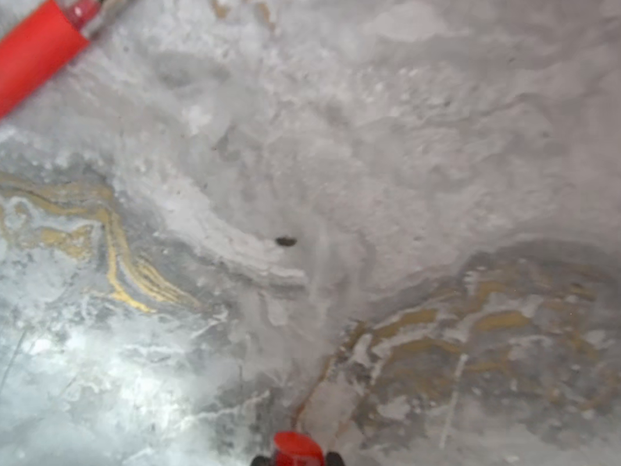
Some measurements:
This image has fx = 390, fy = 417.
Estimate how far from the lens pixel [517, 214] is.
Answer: Around 99 mm.
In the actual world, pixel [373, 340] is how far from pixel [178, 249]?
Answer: Around 54 mm.
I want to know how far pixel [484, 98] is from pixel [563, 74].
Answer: Around 19 mm.
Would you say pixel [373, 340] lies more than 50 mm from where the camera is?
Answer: Yes.
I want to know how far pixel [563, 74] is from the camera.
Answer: Around 97 mm.
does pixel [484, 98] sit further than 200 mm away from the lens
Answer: No.
